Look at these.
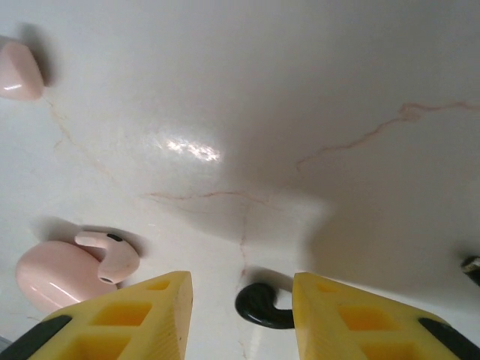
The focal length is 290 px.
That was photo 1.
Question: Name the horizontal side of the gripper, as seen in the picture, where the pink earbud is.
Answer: Left

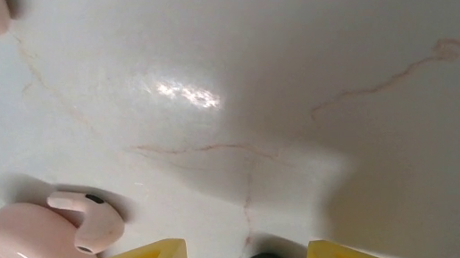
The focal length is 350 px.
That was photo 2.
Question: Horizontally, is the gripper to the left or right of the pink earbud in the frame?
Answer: Right

